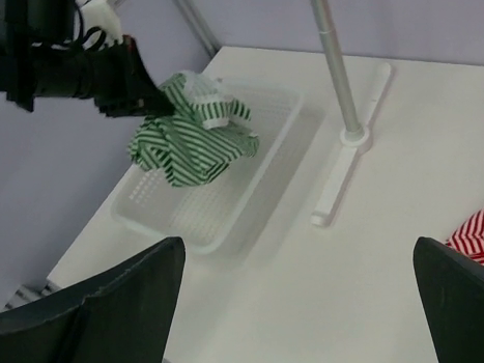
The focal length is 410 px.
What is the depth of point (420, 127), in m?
0.721
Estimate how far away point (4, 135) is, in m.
0.743
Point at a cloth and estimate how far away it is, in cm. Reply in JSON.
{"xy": [191, 144], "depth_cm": 59.1}
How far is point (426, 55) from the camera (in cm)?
79.4
